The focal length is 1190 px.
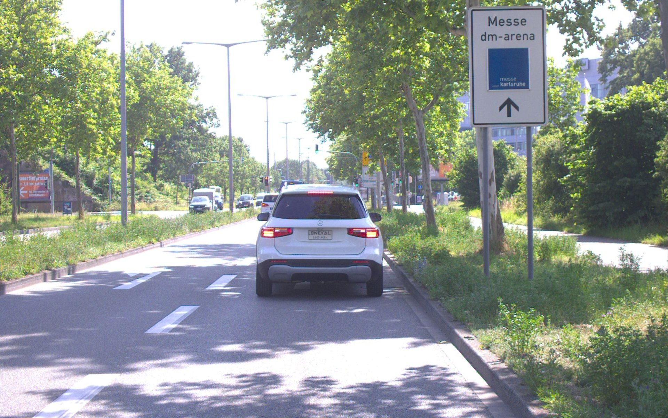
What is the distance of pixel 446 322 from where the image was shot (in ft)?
45.0

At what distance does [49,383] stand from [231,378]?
4.77 feet

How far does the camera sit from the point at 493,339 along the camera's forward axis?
11079mm

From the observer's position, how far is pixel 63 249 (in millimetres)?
22703

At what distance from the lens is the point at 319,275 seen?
52.9ft

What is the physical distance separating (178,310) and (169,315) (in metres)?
0.49

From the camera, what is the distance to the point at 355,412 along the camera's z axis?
8178 mm

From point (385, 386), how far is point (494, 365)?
93cm

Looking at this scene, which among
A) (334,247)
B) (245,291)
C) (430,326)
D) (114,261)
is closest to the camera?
(430,326)

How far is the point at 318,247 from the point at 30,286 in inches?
201

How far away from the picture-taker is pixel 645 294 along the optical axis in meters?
15.3

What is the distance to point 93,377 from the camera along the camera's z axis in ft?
32.3

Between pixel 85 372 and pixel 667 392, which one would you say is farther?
pixel 85 372

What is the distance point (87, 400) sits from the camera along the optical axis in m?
8.70

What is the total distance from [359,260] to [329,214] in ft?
2.48

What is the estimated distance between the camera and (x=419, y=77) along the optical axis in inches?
1443

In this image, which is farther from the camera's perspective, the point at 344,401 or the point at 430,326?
the point at 430,326

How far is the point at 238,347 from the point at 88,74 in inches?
1724

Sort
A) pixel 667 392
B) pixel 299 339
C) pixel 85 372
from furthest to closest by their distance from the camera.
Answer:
1. pixel 299 339
2. pixel 85 372
3. pixel 667 392

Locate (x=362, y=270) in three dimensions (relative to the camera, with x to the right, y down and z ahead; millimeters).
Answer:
(418, 881, 16124)

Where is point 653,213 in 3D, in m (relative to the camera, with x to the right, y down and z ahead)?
(10.57, 0.29, 39.21)

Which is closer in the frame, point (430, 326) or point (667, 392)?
point (667, 392)

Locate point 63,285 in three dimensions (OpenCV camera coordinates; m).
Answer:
(-4.37, 1.31, 19.45)
